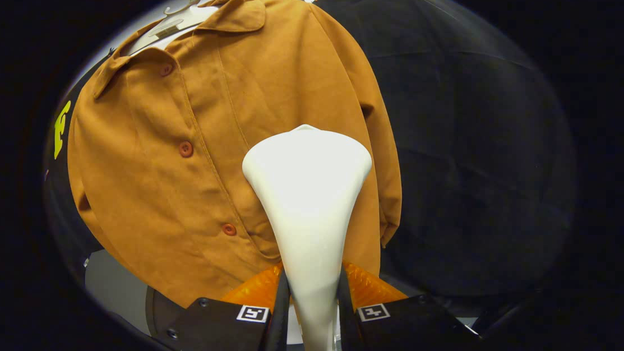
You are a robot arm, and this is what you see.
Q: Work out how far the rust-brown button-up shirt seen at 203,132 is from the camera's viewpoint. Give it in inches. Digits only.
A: 5.6
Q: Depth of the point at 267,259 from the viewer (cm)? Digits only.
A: 17.7
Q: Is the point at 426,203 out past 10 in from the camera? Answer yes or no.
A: Yes.
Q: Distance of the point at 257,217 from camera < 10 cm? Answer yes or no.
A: No.
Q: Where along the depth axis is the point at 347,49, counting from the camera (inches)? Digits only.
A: 6.5
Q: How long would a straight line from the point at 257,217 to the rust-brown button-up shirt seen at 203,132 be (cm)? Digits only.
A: 10.6
